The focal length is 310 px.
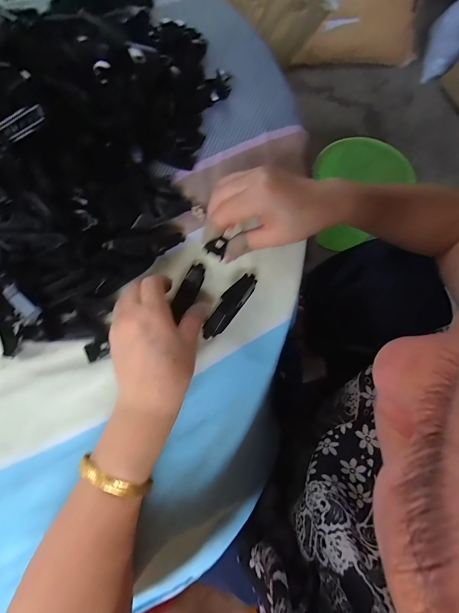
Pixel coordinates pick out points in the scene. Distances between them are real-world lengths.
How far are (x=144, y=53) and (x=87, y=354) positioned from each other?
1.196 feet

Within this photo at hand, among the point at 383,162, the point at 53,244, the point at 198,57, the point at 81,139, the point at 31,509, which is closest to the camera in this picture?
the point at 31,509

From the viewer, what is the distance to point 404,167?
111.9 cm

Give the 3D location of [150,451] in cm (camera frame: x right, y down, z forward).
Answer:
(-5.8, 10.6, 22.4)

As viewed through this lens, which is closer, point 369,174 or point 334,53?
point 369,174

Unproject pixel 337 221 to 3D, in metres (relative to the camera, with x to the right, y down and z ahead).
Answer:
(0.099, -0.078, 0.281)

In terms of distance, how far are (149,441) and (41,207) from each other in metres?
0.239

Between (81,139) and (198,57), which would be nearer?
(81,139)

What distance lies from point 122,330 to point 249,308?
0.439 feet

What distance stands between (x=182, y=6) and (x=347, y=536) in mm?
676

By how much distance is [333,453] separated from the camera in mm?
309

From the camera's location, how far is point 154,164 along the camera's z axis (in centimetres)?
36.5

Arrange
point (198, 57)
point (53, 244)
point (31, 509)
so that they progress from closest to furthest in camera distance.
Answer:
point (31, 509) < point (53, 244) < point (198, 57)

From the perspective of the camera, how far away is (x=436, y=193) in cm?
31.5

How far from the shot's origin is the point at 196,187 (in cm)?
35.5

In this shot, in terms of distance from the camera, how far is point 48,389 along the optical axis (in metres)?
0.285

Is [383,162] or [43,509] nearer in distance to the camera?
[43,509]

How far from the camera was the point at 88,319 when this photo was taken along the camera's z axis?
301 millimetres

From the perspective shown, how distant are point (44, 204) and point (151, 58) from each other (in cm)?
23.7

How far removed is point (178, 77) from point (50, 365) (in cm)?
37.8

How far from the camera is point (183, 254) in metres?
0.335

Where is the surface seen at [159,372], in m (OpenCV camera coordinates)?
(-0.054, 0.051, 0.235)

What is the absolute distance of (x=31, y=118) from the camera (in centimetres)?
27.4
